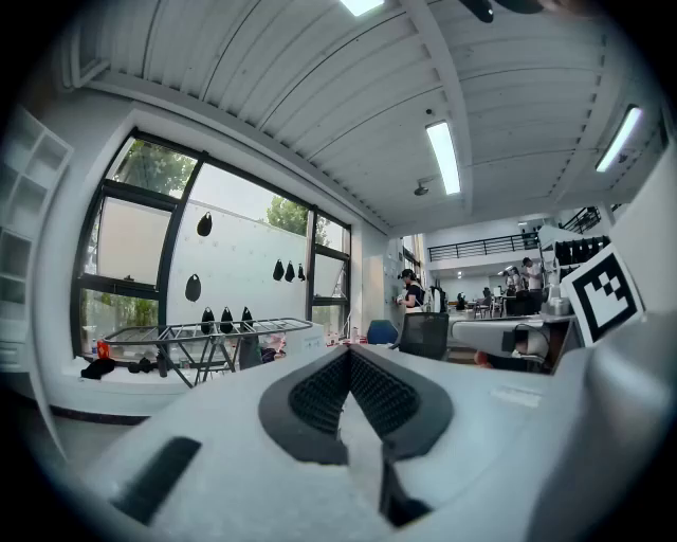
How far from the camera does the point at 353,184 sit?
240.5 cm

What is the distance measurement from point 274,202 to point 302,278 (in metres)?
1.132

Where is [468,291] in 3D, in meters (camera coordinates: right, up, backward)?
(5.766, -1.183, -6.261)

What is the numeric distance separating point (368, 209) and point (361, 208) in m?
0.275

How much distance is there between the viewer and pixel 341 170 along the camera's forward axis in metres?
2.111

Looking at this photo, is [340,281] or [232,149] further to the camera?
[340,281]

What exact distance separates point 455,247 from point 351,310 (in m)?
6.775

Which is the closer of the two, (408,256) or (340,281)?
(340,281)

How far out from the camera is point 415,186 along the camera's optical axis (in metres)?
2.328

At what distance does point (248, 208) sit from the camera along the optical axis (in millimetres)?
1712

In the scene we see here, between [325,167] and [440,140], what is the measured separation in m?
1.502

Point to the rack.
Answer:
(212, 333)

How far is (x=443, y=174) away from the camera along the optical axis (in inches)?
60.87

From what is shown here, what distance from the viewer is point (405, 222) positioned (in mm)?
3633

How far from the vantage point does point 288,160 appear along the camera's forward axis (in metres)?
1.671

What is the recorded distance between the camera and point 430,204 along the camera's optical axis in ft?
9.120

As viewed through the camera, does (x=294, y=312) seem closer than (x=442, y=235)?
Yes

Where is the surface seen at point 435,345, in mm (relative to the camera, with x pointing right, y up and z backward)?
(869, -754, -1301)
